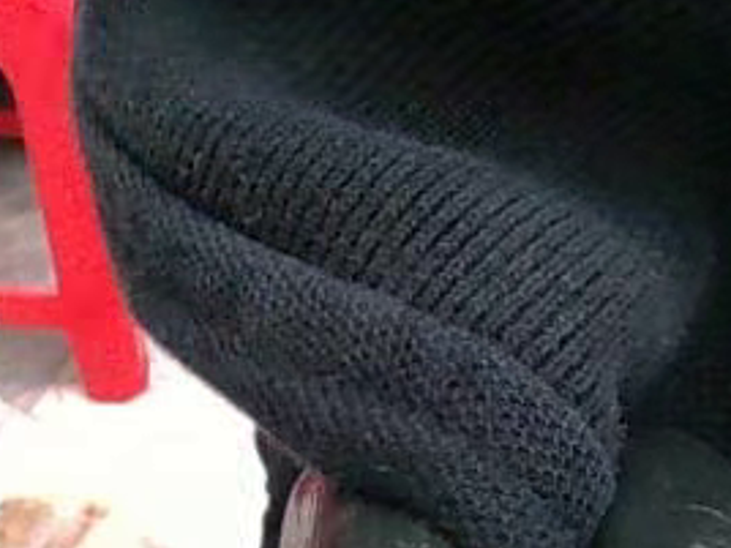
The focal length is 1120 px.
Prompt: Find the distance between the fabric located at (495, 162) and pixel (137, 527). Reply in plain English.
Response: Roughly 36.9 inches.

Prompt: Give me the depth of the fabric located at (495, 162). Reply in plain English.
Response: About 3.4 inches from the camera.

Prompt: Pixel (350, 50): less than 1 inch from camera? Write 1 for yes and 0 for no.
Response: 0

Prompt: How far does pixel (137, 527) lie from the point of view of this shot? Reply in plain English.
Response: It's about 38.1 inches away.

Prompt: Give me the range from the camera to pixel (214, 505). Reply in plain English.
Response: 39.3 inches or so.

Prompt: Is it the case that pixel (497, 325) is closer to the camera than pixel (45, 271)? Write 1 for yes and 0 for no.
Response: 1

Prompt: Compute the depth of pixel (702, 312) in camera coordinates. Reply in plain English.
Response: 3.6 inches, roughly.

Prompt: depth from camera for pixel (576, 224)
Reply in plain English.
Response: Its depth is about 3.3 inches.

